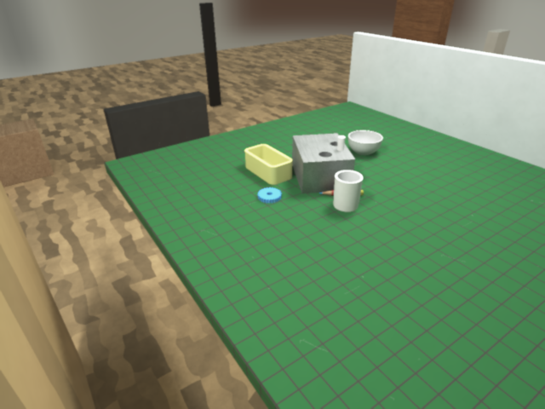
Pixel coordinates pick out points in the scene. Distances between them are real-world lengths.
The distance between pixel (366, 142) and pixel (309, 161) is 0.289 metres.
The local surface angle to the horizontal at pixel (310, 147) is 0°.
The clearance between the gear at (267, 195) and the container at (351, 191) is 0.105 metres.
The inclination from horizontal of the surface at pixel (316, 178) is 90°.
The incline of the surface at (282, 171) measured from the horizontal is 90°.
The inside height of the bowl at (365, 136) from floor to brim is 0.038 metres.
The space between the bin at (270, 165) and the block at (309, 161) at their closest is 0.010 metres.
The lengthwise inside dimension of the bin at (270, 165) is 0.105 metres.
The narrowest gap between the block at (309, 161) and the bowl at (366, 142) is 0.054 metres.
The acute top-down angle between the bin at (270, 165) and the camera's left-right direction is 55°.
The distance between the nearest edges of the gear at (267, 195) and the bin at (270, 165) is 0.029 metres.
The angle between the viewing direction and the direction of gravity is 58°.
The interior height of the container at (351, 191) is 0.060 metres.
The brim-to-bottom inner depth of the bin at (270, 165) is 0.036 metres.
